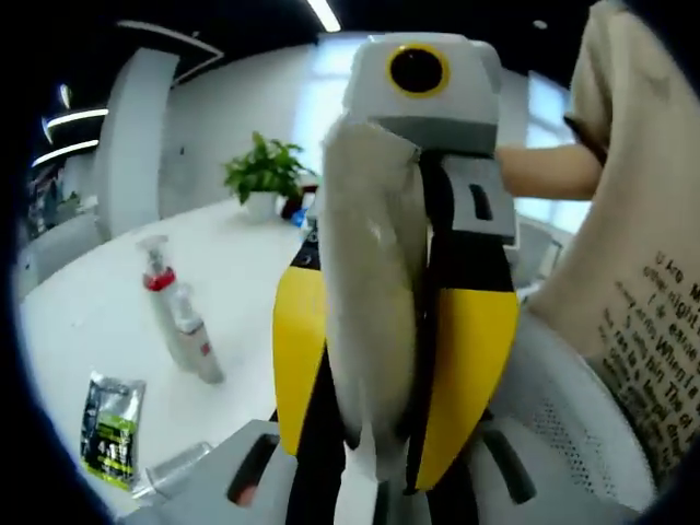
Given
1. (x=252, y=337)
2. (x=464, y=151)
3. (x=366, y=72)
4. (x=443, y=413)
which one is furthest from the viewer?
(x=252, y=337)

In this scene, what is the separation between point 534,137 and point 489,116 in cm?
262.4

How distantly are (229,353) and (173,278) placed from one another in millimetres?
131

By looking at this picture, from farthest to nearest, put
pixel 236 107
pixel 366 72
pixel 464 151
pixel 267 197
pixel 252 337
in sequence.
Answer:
pixel 236 107
pixel 267 197
pixel 252 337
pixel 464 151
pixel 366 72

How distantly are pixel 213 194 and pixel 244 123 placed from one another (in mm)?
923

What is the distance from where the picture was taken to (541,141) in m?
1.677

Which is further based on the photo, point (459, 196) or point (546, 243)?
point (546, 243)

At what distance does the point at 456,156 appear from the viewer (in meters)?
0.099

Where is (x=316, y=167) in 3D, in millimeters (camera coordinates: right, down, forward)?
(-554, -1004, 2098)

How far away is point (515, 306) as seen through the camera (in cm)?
4.5

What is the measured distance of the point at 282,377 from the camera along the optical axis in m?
0.045

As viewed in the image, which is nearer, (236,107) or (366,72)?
(366,72)

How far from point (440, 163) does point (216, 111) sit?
3185mm

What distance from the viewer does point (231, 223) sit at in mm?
820

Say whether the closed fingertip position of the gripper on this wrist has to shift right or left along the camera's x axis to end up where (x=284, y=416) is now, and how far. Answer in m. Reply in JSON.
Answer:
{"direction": "left", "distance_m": 0.017}

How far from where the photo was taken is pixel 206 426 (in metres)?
0.151

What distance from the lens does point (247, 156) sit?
0.774 m

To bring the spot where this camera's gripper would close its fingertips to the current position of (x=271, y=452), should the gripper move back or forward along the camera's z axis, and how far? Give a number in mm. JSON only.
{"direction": "back", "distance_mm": 72}

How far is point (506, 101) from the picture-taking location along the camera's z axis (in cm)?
159.2

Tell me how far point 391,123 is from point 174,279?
251 millimetres

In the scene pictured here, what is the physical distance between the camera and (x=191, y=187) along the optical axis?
2.175m

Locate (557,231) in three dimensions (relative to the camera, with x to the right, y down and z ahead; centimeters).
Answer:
(203.0, -42.0, 193.9)

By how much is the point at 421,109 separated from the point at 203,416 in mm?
313

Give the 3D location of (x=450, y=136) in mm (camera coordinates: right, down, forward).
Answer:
(36, -63, 92)

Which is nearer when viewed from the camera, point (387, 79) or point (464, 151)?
point (387, 79)

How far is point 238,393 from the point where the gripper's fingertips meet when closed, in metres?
0.194

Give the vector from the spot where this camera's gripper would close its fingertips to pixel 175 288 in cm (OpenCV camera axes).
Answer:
(-20.5, -3.1, 5.4)
